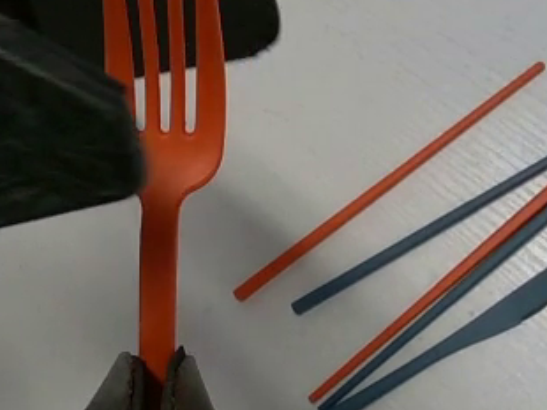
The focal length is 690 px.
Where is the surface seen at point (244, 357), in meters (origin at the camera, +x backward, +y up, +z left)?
(-0.371, -0.083, 0.016)

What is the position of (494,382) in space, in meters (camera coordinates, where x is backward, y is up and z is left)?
(-0.324, -0.082, -0.102)

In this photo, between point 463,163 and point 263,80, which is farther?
point 263,80

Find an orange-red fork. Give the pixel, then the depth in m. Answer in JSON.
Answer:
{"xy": [182, 165], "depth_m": 0.135}

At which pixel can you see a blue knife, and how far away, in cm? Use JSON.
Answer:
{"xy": [454, 347], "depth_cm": 33.3}

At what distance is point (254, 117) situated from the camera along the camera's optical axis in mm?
404

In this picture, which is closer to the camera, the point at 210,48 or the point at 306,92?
the point at 210,48

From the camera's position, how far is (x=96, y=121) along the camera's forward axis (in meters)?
0.085

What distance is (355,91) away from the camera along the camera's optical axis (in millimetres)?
386

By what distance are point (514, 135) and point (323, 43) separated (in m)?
0.114

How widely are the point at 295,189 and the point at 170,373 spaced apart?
10.42 inches

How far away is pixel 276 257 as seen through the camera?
0.378m

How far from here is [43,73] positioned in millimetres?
84

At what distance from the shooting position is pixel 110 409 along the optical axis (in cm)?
10.3

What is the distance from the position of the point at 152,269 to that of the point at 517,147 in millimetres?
259

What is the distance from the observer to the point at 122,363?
13.0 cm

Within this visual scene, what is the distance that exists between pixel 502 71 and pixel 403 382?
0.519ft

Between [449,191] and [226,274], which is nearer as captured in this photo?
[449,191]

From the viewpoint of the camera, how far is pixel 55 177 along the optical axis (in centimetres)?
8.9
